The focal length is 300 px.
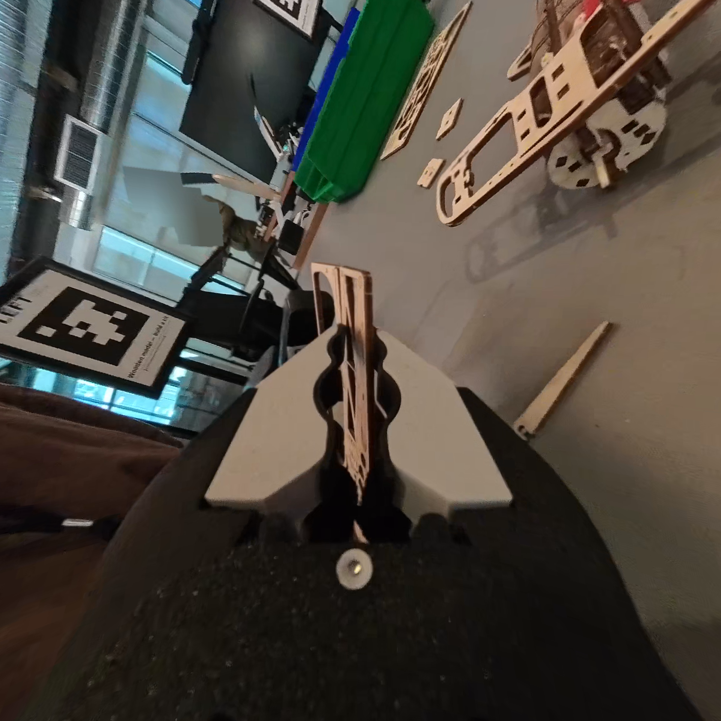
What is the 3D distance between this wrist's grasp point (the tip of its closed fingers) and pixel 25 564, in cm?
23.2

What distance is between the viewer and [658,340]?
0.09 metres

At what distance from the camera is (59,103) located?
330.9 cm

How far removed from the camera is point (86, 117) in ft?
10.99

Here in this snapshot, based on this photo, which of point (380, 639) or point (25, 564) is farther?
point (25, 564)

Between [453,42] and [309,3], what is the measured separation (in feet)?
5.58

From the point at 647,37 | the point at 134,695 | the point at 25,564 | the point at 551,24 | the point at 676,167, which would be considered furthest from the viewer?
the point at 25,564

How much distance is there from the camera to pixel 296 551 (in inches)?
2.04

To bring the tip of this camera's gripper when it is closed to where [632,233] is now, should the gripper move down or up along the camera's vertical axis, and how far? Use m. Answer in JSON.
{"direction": "up", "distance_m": 0.032}

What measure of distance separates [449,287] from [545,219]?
0.211ft

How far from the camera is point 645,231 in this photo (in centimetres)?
10.8

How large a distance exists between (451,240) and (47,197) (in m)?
5.41

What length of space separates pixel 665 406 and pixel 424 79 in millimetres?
512

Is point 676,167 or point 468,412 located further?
point 676,167

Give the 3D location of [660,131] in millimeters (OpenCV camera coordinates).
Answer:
(105, -80, 105)

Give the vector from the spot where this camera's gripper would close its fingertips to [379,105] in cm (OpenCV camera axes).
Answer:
(3.0, -38.7, 32.5)

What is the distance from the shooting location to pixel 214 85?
2.97 metres

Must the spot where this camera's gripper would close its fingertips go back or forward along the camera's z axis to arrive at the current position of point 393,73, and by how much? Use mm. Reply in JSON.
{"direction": "forward", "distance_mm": 315}

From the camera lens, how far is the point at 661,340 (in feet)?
0.31

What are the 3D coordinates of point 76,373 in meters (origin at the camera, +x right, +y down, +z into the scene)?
(-0.513, 0.023, 0.546)

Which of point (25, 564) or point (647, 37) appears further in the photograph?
point (25, 564)

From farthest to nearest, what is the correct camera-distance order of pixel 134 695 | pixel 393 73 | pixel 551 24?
pixel 393 73 > pixel 551 24 > pixel 134 695

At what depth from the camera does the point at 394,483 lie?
0.231 ft

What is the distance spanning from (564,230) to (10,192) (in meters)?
4.18

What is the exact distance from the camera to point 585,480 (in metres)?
0.10

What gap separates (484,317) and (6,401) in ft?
1.36

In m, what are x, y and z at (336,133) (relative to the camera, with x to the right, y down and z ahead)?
(-0.037, -0.351, 0.468)
